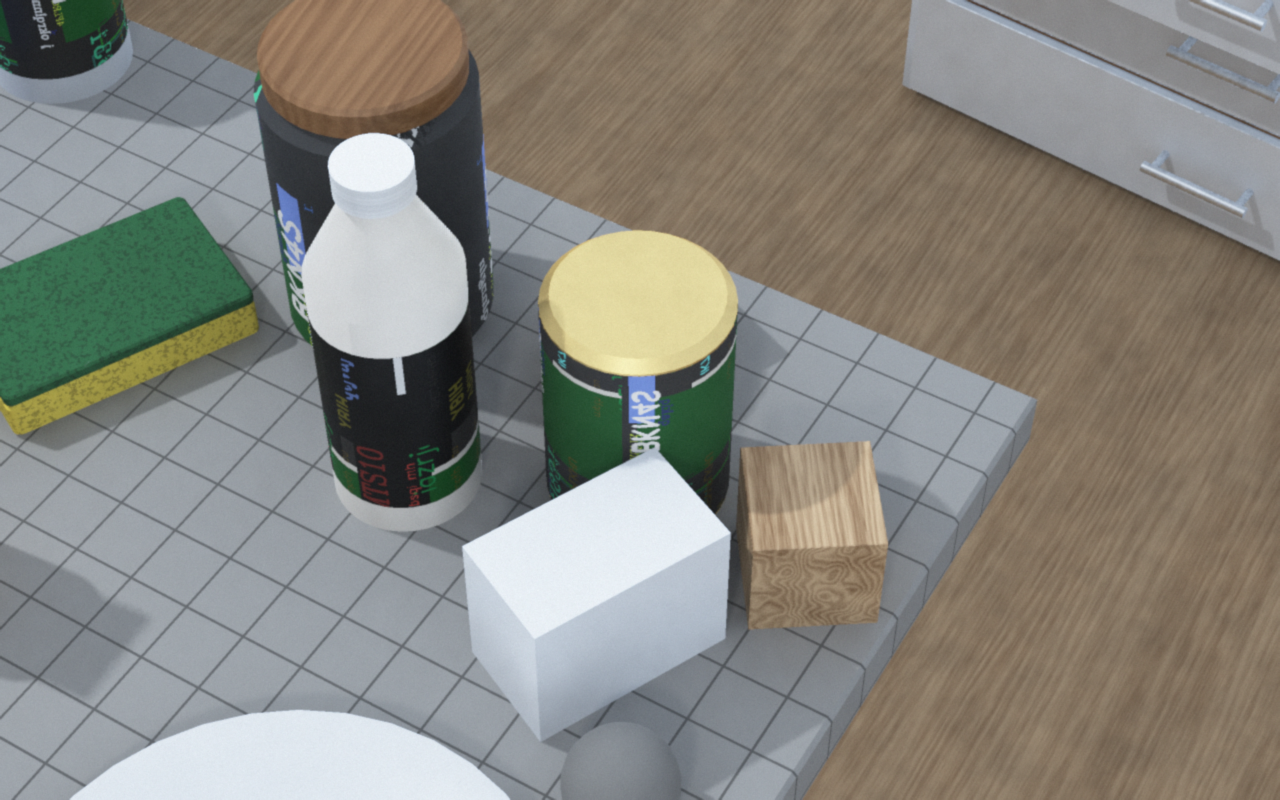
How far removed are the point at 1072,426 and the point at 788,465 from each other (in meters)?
1.275

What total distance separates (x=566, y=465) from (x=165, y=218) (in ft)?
0.771

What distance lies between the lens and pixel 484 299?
95.0 cm

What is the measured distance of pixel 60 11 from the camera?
1022 mm

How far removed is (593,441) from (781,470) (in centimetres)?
7.2

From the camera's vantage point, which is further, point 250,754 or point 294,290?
point 294,290

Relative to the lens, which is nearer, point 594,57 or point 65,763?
point 65,763

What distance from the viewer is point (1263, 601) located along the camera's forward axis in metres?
1.943

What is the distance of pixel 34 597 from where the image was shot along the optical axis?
2.849 ft

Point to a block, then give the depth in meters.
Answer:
(597, 592), 0.789 meters

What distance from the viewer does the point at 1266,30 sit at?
1924mm

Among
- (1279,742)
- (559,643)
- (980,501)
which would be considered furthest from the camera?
(1279,742)

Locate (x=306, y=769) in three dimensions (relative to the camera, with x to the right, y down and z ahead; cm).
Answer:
(-12.0, 13.3, 80.3)

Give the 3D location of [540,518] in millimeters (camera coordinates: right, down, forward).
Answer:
(-36, 43, 811)

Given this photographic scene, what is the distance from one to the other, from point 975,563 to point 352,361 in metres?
1.230

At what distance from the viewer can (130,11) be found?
247.5 centimetres

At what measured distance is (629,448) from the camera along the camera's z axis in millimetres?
834

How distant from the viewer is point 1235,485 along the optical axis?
6.657 feet

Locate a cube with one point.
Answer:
[810,535]
